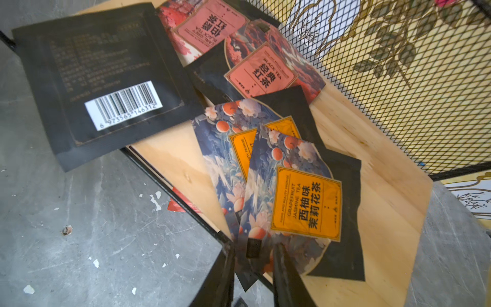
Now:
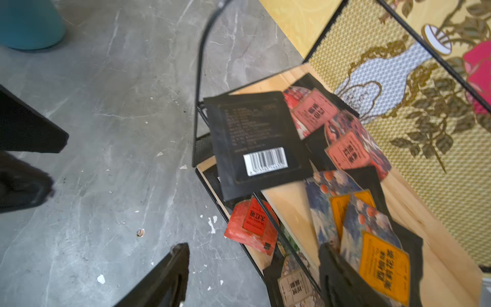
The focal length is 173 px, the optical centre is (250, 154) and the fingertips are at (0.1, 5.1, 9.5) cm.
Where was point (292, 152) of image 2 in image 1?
[167, 85]
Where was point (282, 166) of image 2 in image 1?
[153, 107]
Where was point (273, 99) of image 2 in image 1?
[136, 15]
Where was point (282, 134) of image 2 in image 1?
[149, 62]
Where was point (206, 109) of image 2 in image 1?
[21, 46]
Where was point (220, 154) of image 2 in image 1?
[46, 109]
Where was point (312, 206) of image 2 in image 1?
[205, 152]
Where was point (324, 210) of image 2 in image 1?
[224, 154]
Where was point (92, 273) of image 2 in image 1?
[15, 286]
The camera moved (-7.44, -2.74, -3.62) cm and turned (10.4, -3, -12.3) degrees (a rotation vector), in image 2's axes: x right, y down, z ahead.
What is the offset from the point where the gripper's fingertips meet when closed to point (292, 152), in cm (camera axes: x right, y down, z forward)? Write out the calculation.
Same point in image 1: (167, 85)
Lens distortion: small
Corrected for the turn = (167, 85) rotated by (-10.4, 3, 12.3) degrees = (194, 107)
Shift in x = 194 - 292 = -98 px
Pixels from centre = 194 - 250 = -56 px
Depth = (focal length * move right - pixels from centre * move ahead) / shift = (173 * (-7.44) - (-56) * (-3.62)) / (-98) = (-1287.12 - 202.72) / (-98) = -1489.84 / (-98) = 15.2 cm
Right of the camera = (x - centre x) * depth / focal length = (292 - 250) * 15.2 / 173 = 3.7 cm
Down from the camera = (y - centre y) * depth / focal length = (152 - 154) * 15.2 / 173 = -0.2 cm
Offset = (right, down, depth) - fingertips = (3.7, -0.2, 15.2) - (0.1, 5.1, 9.5) = (3.6, -5.3, 5.7) cm
Between the fingers? no
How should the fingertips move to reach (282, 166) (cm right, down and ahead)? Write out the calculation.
Same point in image 1: (153, 107)
Lens distortion: small
Corrected for the turn = (153, 107) rotated by (-10.4, 3, 12.3) degrees = (176, 123)
Shift in x = 176 - 282 = -106 px
Pixels from centre = 176 - 250 = -74 px
Depth = (focal length * move right - pixels from centre * move ahead) / shift = (173 * (-7.44) - (-74) * (-3.62)) / (-106) = (-1287.12 - 267.88) / (-106) = -1555 / (-106) = 14.7 cm
Right of the camera = (x - centre x) * depth / focal length = (282 - 250) * 14.7 / 173 = 2.7 cm
Down from the camera = (y - centre y) * depth / focal length = (166 - 154) * 14.7 / 173 = 1.0 cm
Offset = (right, down, depth) - fingertips = (2.7, 1.0, 14.7) - (0.1, 5.1, 9.5) = (2.6, -4.1, 5.2) cm
Between the fingers? no
